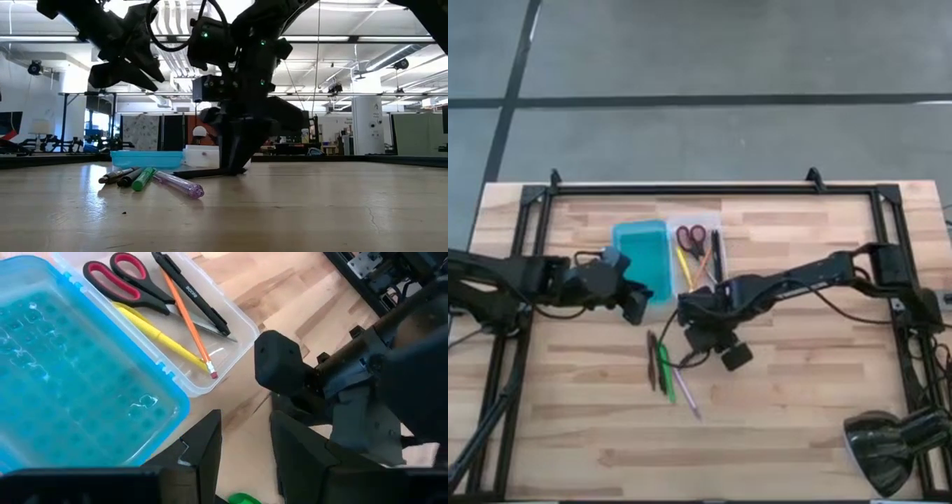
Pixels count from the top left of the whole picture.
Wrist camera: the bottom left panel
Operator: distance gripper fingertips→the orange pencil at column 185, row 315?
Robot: 9 inches
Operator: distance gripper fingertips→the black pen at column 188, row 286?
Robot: 10 inches
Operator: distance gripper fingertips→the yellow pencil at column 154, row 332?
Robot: 8 inches
